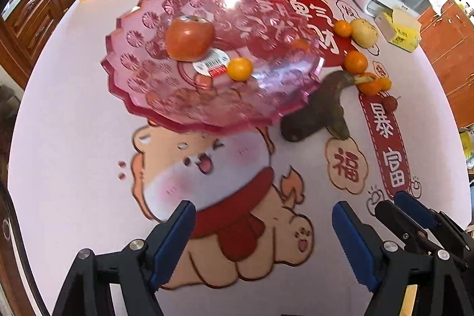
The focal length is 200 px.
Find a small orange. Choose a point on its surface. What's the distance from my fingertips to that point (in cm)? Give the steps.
Where the fingertips would meet: pixel (261, 203), depth ≈ 13.1 cm
Small orange: pixel (240, 69), depth ≈ 24.9 cm
Forward = object depth − fingertip depth = 24.9 − 13.1 = 11.8 cm
Right of the fingertips ≈ -2.7 cm
Down from the fingertips ≈ -14.0 cm
Distance = √(forward² + right² + down²) = √(11.8² + (-2.7)² + (-14.0)²) = 18.5 cm
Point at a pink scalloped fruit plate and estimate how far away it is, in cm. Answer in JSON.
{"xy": [152, 110], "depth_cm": 16.4}
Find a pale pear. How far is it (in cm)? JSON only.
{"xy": [363, 32], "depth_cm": 34.6}
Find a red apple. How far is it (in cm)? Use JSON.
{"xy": [189, 38], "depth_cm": 21.6}
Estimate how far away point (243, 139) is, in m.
0.250
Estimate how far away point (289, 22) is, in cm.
26.1
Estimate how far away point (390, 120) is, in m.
0.341
